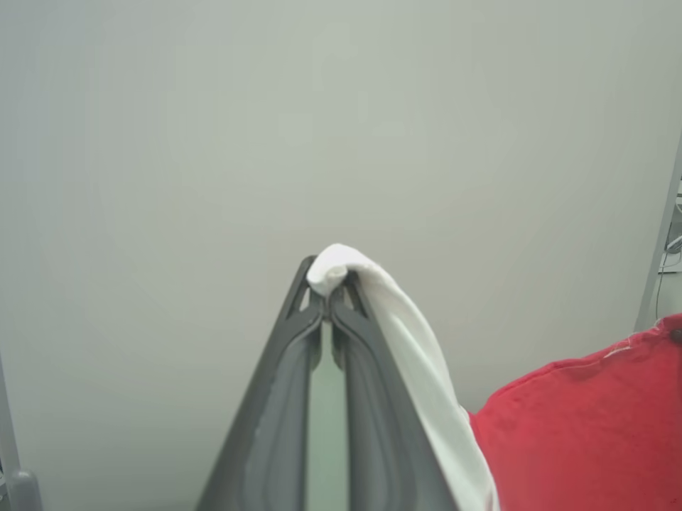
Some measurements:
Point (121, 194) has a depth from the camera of 45.6 centimetres.
